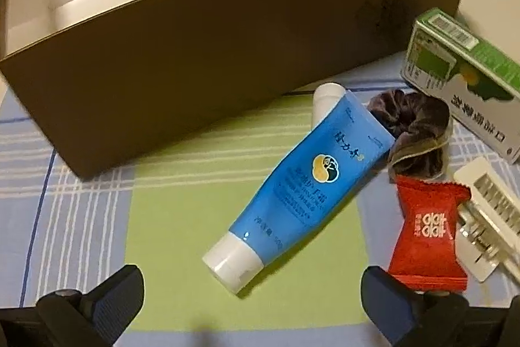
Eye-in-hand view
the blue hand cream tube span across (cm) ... 4.2
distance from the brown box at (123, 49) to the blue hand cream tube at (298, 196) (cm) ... 12.7
